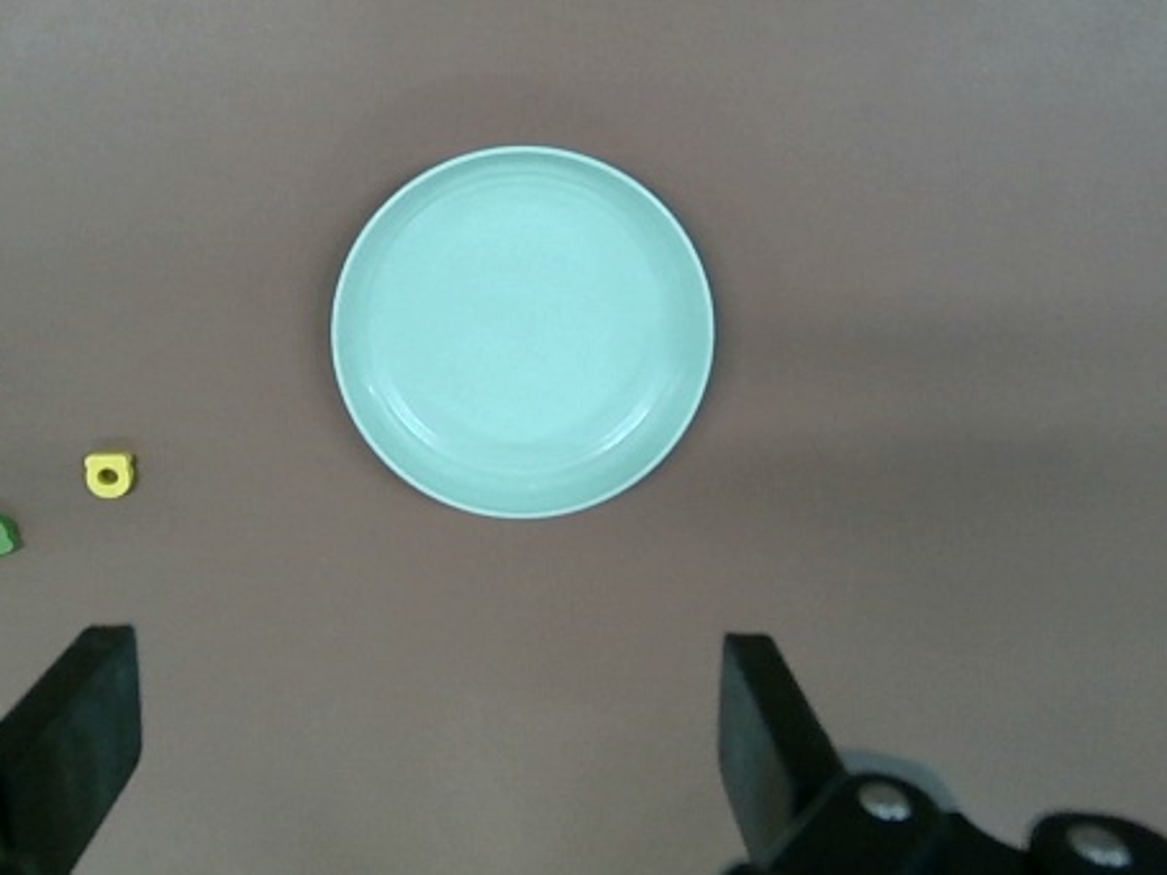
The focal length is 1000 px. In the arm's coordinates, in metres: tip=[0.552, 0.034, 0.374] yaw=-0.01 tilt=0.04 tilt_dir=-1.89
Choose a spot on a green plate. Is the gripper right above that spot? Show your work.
Green plate: pixel (521, 334)
Where the gripper would land: (485, 297)
Offset right in the picture: about 0.018 m
Offset up in the picture: about -0.021 m
Picture right, in the arm's axes = (cos(yaw), sin(yaw)) = (cos(-0.01), sin(-0.01)) = (1.000, -0.010)
Picture up, in the arm's axes = (-sin(yaw), cos(yaw)) = (0.010, 1.000)
Move = offset right * picture right + offset up * picture up = 0.018 * (1.000, -0.010) + (-0.021) * (0.010, 1.000) = (0.018, -0.021) m
Target = tip + move = (0.552, 0.034) + (0.018, -0.021) = (0.570, 0.013) m
Distance to move = sqrt(0.018^2 + (-0.021)^2) = 0.028 m
Lined up (within 0.02 m)? 0.028 >= 0.02, so no
